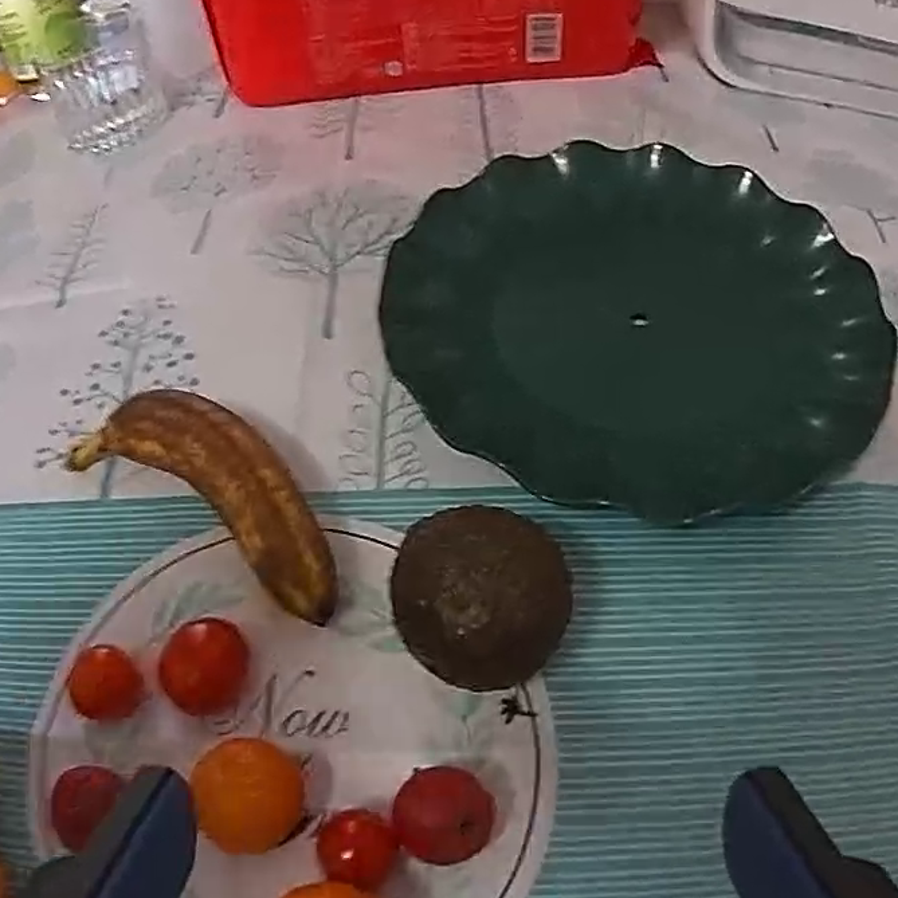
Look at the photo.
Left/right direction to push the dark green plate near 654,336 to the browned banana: left.
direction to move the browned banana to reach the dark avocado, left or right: right
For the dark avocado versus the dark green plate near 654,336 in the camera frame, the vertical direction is down.
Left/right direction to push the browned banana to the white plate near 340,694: right.
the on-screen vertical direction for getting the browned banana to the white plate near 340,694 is down
